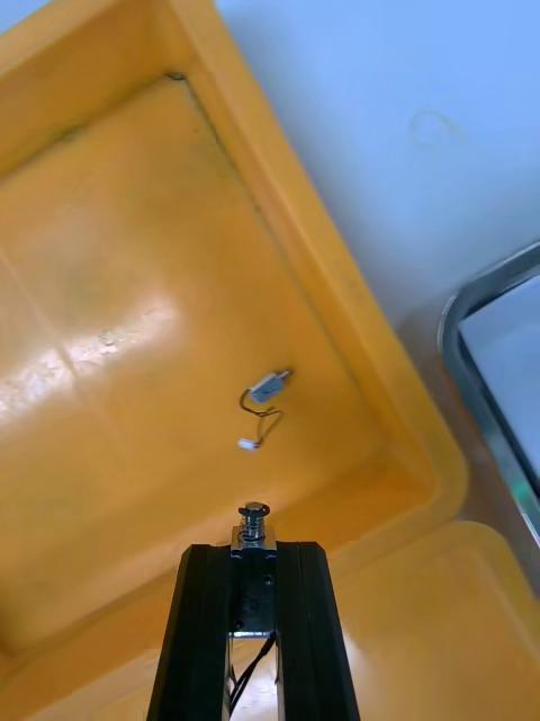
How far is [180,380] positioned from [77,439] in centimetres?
7.9

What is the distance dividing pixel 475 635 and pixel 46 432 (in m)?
0.318

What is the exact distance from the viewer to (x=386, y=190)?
0.270m

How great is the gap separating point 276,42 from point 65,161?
145mm

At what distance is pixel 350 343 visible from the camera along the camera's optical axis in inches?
9.23

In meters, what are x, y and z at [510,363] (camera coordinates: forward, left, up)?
(0.279, -0.159, -0.009)

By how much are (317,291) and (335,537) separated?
134mm

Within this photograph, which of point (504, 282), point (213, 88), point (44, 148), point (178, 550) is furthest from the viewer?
point (178, 550)

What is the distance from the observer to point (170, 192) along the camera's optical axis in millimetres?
269

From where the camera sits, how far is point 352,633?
298 mm

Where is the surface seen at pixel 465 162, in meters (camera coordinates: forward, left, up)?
(0.268, -0.126, 0.114)

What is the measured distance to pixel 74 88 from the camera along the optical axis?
23.9 centimetres

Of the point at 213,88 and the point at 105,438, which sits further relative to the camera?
the point at 105,438

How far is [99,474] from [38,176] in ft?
0.627

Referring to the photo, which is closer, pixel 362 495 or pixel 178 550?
pixel 362 495

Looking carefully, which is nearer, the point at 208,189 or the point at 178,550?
the point at 208,189

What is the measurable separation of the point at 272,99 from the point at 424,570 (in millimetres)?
316

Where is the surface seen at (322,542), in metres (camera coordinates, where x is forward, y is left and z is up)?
(0.235, -0.034, -0.103)

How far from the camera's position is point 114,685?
23.5 cm

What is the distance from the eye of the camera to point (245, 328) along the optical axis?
0.278 meters

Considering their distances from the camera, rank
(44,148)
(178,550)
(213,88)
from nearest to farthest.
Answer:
1. (213,88)
2. (44,148)
3. (178,550)

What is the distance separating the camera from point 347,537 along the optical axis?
8.98 inches

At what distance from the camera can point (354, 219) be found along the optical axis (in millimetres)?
272
